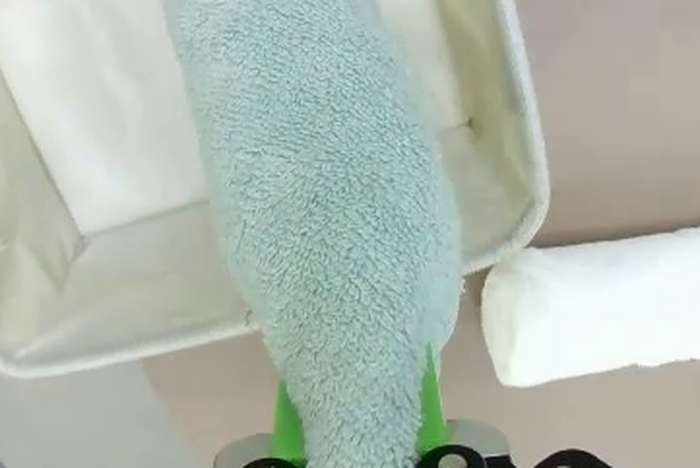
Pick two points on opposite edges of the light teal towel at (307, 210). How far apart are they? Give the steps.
Real size ≈ 4.8 cm
Edge pixels: (222, 233), (443, 174)
Size in the image = √((443 − 222)² + (233 − 174)²) = 229 px
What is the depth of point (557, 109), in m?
0.400
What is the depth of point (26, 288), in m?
0.353
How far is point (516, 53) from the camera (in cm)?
25.1
